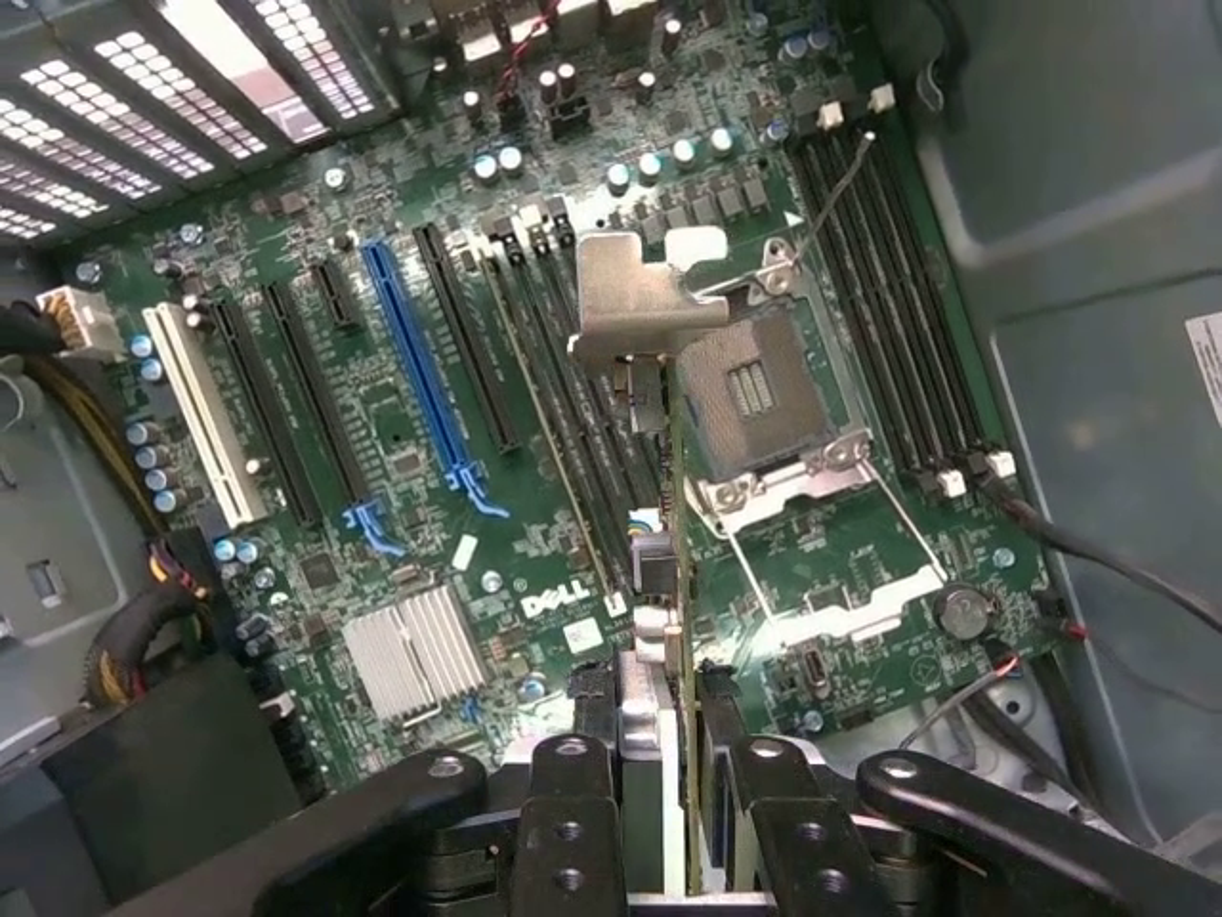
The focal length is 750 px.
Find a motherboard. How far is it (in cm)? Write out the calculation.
Location: (430, 501)
Edges: (195, 526), (953, 282)
Size in pixels = sqrt((953 - 195)^2 + (526 - 282)^2) = 796 px
Real size: about 31.0 cm
Depth = focal length * real size / size in pixels = 750 * 31.0 / 796 = 29.2 cm
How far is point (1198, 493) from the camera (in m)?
0.213
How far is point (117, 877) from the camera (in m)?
0.187
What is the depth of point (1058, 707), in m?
0.321
